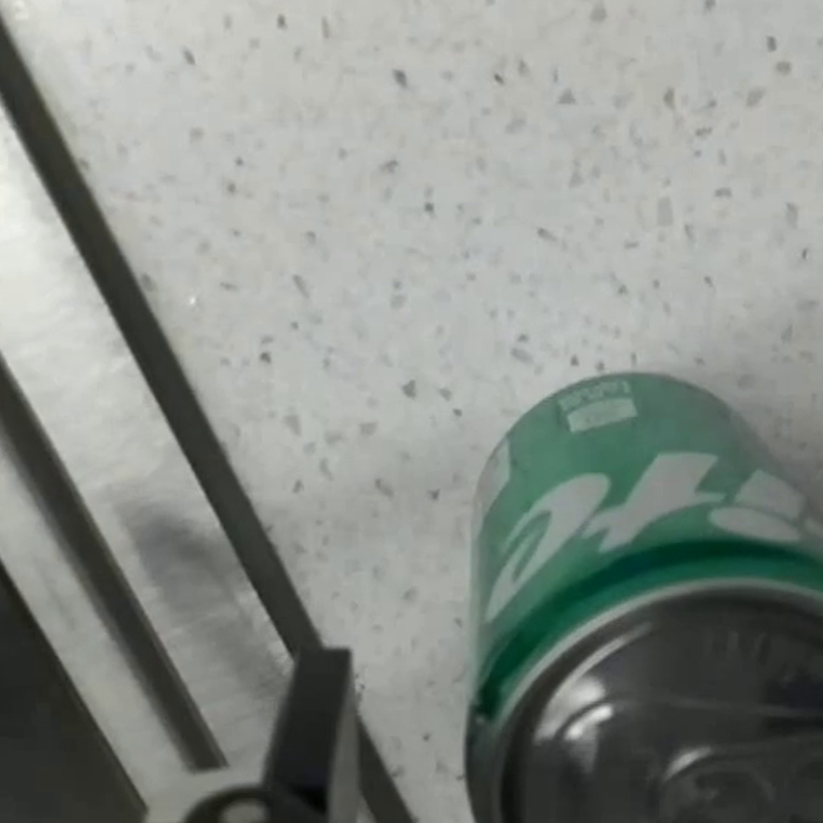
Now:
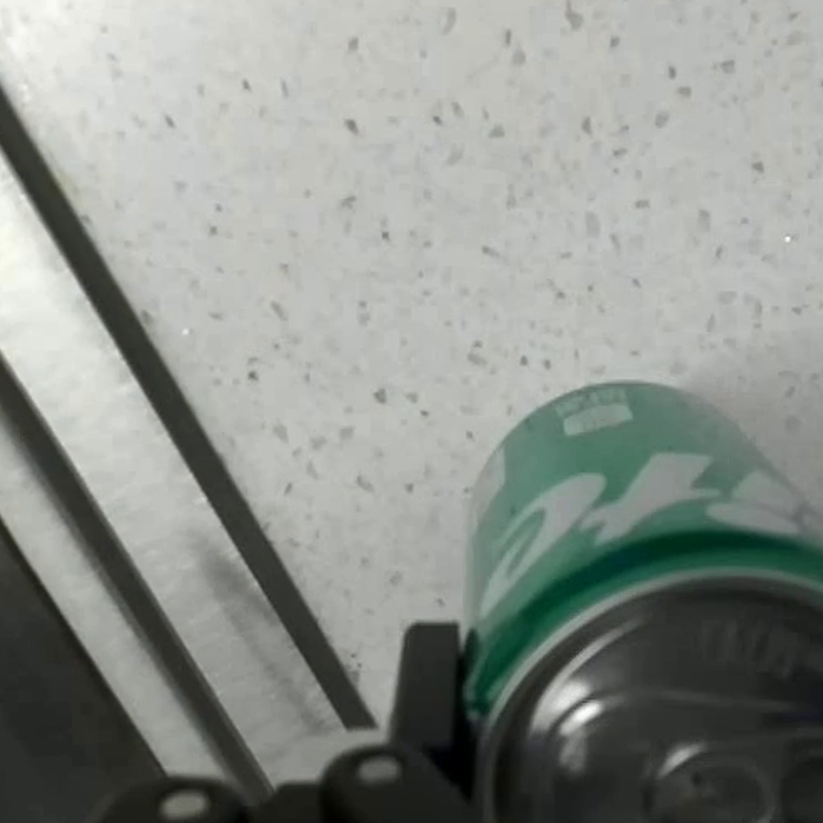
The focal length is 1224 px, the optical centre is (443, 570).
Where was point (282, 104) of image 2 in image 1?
[322, 46]
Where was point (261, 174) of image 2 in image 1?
[291, 126]
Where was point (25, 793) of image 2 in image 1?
out of view
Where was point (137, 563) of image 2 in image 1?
[120, 560]
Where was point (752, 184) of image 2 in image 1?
out of view
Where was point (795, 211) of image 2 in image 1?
out of view
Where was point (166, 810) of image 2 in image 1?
on the gripper
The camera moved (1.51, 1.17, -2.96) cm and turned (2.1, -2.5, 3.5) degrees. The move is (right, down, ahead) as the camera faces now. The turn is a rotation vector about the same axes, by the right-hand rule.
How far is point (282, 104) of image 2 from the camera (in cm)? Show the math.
In image 1: (322, 46)
Lens distortion: small
Corrected for the turn = (322, 46) rotated by (-2.1, 2.5, -3.5) degrees = (347, 107)
Shift in x = 347 − 282 = 65 px
Pixels from centre = 347 − 443 = -96 px
Depth = (focal length × move right − pixels from centre × move ahead) / shift = (1224 × 1.51 − (-96) × (-2.96)) / 65 = (1848.24 − 284.16) / 65 = 1564.08 / 65 = 24.1 cm
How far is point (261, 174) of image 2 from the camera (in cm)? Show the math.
In image 1: (291, 126)
Lens distortion: small
Corrected for the turn = (291, 126) rotated by (-2.1, 2.5, -3.5) degrees = (322, 186)
Shift in x = 322 − 261 = 61 px
Pixels from centre = 322 − 443 = -121 px
Depth = (focal length × move right − pixels from centre × move ahead) / shift = (1224 × 1.51 − (-121) × (-2.96)) / 61 = (1848.24 − 358.16) / 61 = 1490.08 / 61 = 24.4 cm
